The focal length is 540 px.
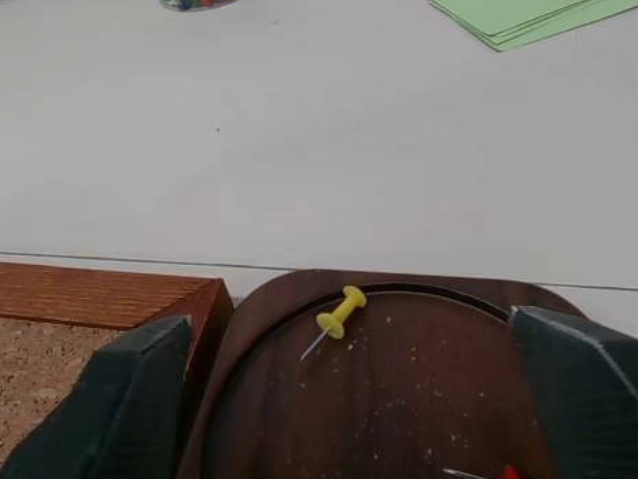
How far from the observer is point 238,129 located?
227 millimetres

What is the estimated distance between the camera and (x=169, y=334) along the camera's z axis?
0.088 meters

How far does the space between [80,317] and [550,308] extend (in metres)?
0.126

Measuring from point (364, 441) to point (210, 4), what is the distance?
278mm

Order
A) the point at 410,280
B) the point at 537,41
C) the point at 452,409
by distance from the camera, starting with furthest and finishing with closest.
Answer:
the point at 537,41 > the point at 410,280 > the point at 452,409

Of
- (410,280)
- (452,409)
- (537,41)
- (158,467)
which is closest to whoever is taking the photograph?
(158,467)

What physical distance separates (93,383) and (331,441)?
0.072 metres

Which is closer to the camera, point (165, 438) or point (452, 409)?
point (165, 438)

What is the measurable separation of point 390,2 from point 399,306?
207 millimetres

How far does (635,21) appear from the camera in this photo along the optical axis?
247 mm

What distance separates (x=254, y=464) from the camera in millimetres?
123

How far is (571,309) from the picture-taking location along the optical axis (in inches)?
5.35

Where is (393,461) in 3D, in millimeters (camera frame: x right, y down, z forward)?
(17, 51, 121)

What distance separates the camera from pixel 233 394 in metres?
0.135

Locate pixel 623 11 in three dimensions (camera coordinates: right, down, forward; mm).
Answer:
(138, -103, 254)

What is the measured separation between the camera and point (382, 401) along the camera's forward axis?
131 millimetres

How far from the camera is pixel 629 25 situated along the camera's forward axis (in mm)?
245

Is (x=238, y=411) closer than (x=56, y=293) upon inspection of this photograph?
Yes

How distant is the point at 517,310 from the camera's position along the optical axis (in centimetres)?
10.8

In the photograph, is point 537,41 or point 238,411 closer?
point 238,411

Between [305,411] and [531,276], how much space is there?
0.077m

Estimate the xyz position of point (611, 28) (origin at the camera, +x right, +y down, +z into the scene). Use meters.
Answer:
(0.129, -0.093, 0.247)
